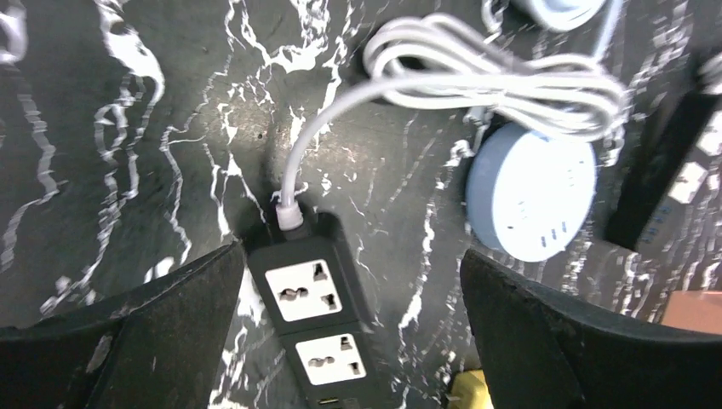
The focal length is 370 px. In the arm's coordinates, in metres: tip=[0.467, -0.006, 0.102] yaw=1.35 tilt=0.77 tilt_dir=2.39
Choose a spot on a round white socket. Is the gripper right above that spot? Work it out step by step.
Round white socket: at (532, 175)
Where the gripper would land: (308, 222)
Error right in the image ~ 0.172 m
Error up in the image ~ 0.014 m
Image right, in the arm's axes = (cos(yaw), sin(yaw)) = (cos(1.35), sin(1.35)) = (0.219, 0.976)
Image up, in the arm's axes = (-sin(yaw), cos(yaw)) = (-0.976, 0.219)
Move = error right * image right + error up * image up = 0.172 * (0.219, 0.976) + 0.014 * (-0.976, 0.219) = (0.024, 0.171) m
New position = tip + move = (0.467, -0.006) + (0.024, 0.171) = (0.491, 0.165) m
Length of the move = sqrt(0.024**2 + 0.171**2) = 0.173 m
Lined up (within 0.02 m)? 0.173 >= 0.02, so no
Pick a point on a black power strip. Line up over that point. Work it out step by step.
Black power strip: at (301, 267)
Where the gripper would land: (308, 222)
Error right in the image ~ -0.005 m
Error up in the image ~ -0.023 m
Image right, in the arm's axes = (cos(yaw), sin(yaw)) = (cos(1.35), sin(1.35)) = (0.219, 0.976)
Image up, in the arm's axes = (-sin(yaw), cos(yaw)) = (-0.976, 0.219)
Move = error right * image right + error up * image up = -0.005 * (0.219, 0.976) + (-0.023) * (-0.976, 0.219) = (0.021, -0.010) m
New position = tip + move = (0.467, -0.006) + (0.021, -0.010) = (0.488, -0.016) m
Length of the move = sqrt(0.021**2 + (-0.010)**2) = 0.023 m
Lined up already (within 0.02 m)? 0.023 >= 0.02, so no
